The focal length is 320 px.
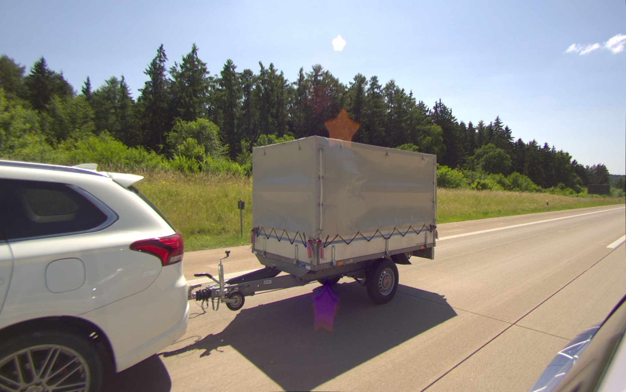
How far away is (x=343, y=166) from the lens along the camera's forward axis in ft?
12.8

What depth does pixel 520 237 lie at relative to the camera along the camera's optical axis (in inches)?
426

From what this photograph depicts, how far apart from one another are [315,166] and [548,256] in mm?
6606

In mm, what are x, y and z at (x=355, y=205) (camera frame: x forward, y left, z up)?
(3841, -556, -151)

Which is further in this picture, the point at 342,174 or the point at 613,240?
the point at 613,240

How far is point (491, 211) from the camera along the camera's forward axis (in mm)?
23359

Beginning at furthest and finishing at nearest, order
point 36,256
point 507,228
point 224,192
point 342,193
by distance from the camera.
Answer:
point 507,228, point 342,193, point 224,192, point 36,256

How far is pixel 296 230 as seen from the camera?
4.70 m

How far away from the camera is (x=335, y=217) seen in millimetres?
4027

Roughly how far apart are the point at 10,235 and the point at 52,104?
1698 inches

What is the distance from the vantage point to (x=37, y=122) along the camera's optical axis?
3286 centimetres

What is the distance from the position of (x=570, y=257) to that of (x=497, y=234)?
167 inches

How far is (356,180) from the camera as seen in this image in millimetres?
3859

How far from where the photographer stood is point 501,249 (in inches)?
340

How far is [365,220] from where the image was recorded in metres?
3.94

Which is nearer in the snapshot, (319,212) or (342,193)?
(342,193)

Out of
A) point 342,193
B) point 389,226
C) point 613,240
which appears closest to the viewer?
point 342,193

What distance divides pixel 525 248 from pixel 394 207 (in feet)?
21.1

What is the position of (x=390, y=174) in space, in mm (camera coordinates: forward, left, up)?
(4403, -1106, 232)

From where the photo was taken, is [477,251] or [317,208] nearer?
[317,208]

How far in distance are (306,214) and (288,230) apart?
49 cm

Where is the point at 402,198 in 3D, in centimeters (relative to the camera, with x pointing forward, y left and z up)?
(460, -134, -8)

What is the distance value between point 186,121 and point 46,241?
38805mm
